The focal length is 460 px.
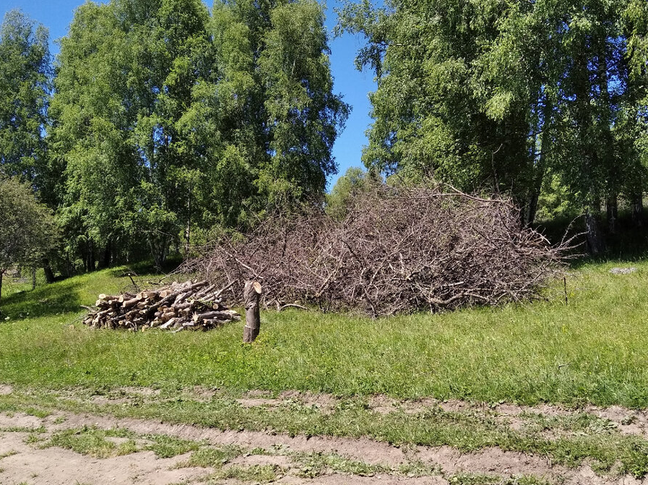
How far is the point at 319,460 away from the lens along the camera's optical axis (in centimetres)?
479

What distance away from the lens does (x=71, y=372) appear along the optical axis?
9770 mm

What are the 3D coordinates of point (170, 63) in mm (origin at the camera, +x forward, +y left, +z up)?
(28172, 8914, 10323)

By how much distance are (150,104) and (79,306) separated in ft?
41.9

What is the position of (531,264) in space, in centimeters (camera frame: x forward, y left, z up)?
(1114, -508, -54)

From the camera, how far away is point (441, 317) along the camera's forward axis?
32.0 feet

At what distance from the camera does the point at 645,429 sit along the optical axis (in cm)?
446

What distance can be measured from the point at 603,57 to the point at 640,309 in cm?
1243

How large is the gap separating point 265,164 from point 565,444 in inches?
908

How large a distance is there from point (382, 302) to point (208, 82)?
846 inches

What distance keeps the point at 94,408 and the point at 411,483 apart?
554 centimetres

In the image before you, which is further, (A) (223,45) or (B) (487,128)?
(A) (223,45)

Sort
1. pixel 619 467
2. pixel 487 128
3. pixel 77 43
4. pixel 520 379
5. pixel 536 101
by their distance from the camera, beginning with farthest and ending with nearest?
pixel 77 43 > pixel 487 128 > pixel 536 101 > pixel 520 379 > pixel 619 467

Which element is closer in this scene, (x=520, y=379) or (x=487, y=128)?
(x=520, y=379)

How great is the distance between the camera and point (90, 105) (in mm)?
27799

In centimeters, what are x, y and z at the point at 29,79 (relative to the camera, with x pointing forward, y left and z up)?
(3362, 2018, 1114)

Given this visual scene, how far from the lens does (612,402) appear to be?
16.4 feet

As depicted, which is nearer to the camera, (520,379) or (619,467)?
(619,467)

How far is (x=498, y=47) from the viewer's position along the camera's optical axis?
1546cm

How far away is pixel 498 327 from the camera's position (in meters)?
8.15

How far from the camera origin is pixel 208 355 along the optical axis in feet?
30.5

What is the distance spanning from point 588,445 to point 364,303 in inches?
297

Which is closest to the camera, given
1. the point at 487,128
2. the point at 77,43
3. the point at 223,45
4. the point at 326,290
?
the point at 326,290
